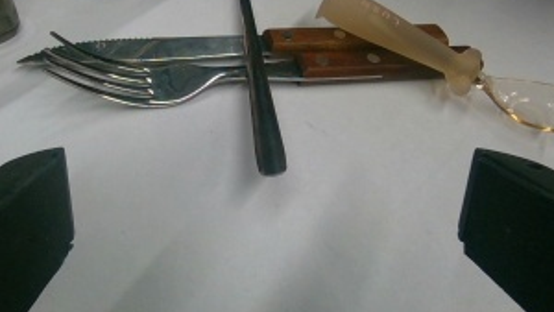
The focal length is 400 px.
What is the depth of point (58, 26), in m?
0.19
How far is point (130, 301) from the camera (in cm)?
11.8
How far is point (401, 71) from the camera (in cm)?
19.0
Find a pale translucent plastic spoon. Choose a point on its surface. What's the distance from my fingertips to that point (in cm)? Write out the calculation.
Where the fingertips would meet: at (263, 161), depth ≈ 11.4 cm
Pale translucent plastic spoon: at (551, 108), depth ≈ 17.7 cm
Ahead = object depth − fingertip depth = 17.7 − 11.4 = 6.3 cm
Right of the fingertips ≈ 13.4 cm
Down from the fingertips ≈ -2.0 cm
Straight-line distance = √(ahead² + right² + down²) = √(6.3² + 13.4² + (-2.0)²) = 14.9 cm
